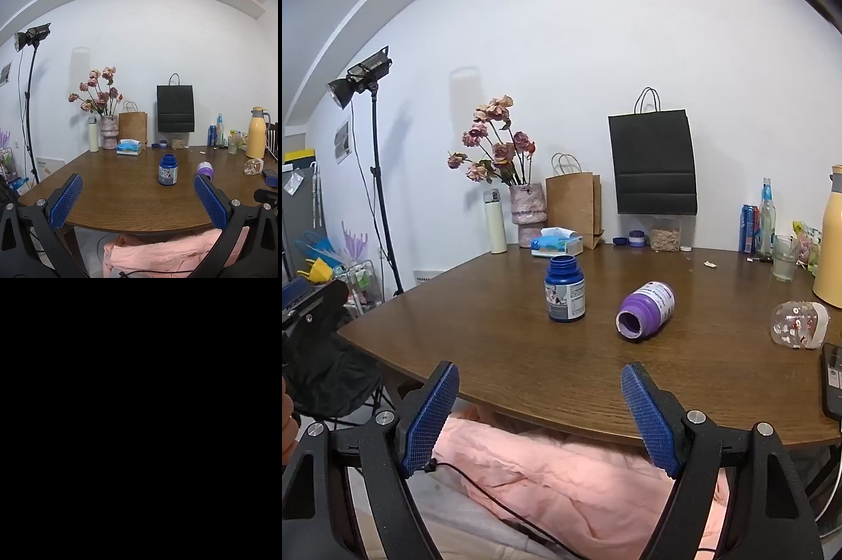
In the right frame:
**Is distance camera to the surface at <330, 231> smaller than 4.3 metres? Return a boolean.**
true

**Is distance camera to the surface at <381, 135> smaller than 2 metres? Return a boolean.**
true

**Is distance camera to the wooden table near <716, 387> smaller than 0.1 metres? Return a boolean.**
false

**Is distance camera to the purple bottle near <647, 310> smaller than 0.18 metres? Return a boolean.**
false

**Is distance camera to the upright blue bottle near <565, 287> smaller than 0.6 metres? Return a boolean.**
true

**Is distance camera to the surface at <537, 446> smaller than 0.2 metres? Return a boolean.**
false

